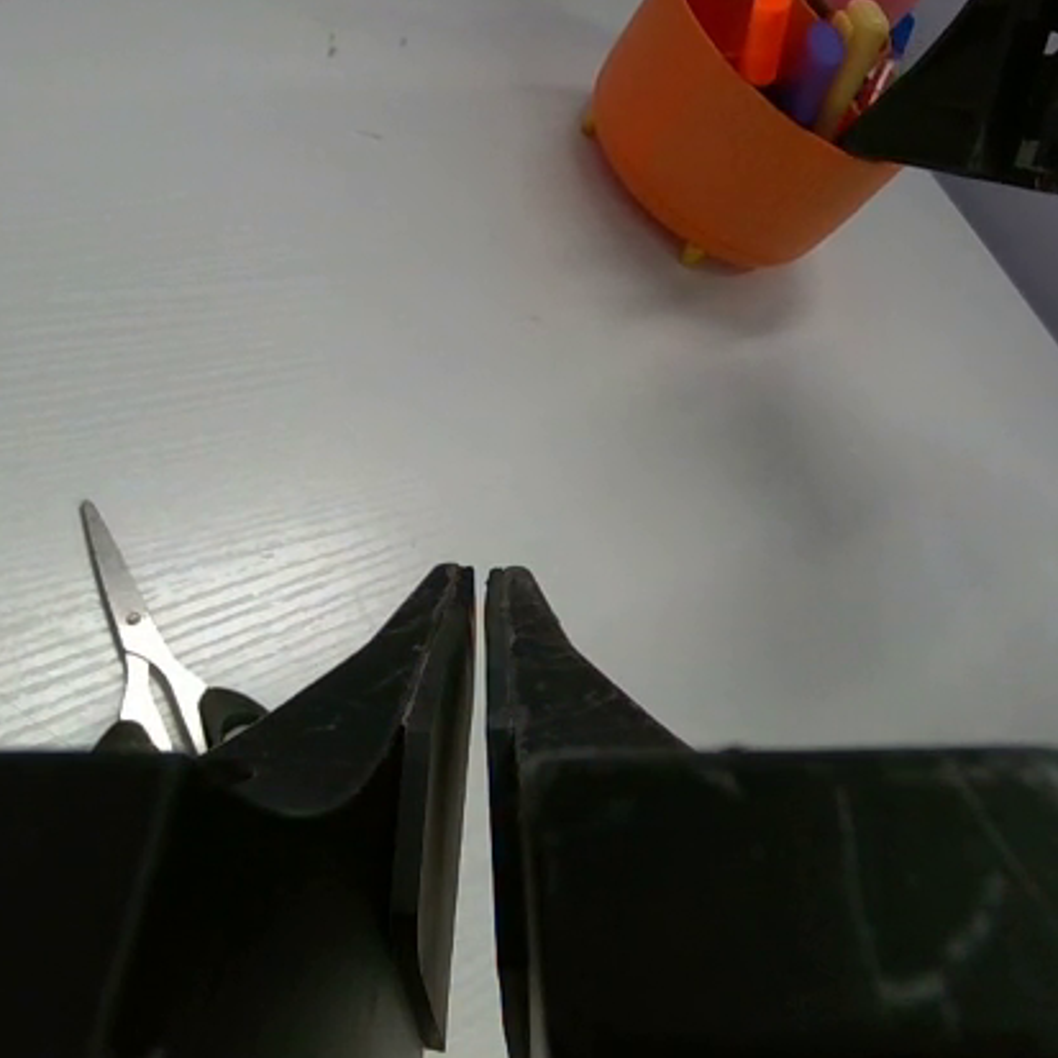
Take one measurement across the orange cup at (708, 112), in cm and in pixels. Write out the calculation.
Physical size ≈ 13.9 cm
Opposite edges: (632, 16), (814, 245)
Size in the image = sqrt((814 - 632)^2 + (245 - 16)^2) = 293 px
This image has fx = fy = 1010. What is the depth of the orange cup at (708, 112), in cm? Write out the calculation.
Depth = focal length * physical size / size in the image = 1010 * 13.9 / 293 = 47.9 cm
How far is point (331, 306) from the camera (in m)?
0.37
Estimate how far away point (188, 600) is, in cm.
28.8
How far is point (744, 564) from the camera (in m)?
0.41
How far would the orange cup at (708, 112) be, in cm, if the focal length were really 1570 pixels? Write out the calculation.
Depth = focal length * physical size / size in the image = 1570 * 13.9 / 293 = 74.5 cm
